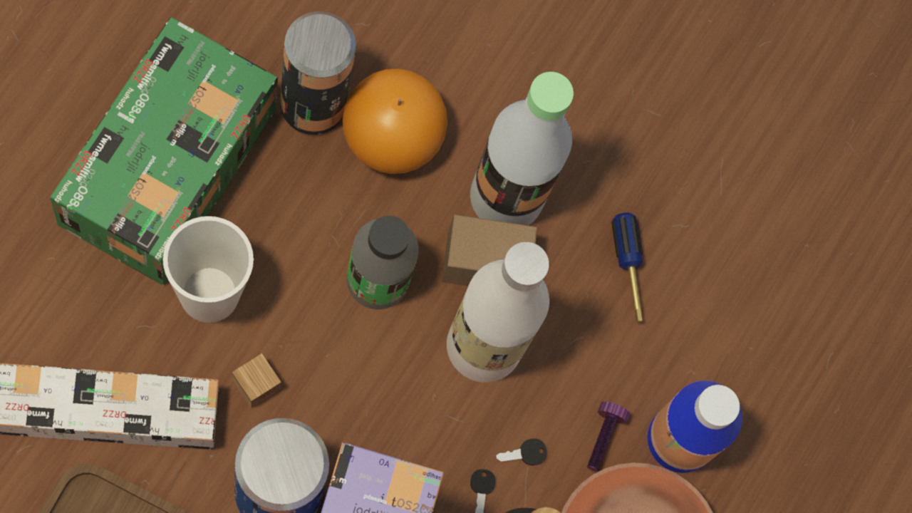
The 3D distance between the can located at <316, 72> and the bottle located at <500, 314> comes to 23 cm.
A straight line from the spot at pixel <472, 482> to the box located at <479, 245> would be 18 cm long.
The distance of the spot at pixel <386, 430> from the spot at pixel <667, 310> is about 25 cm.
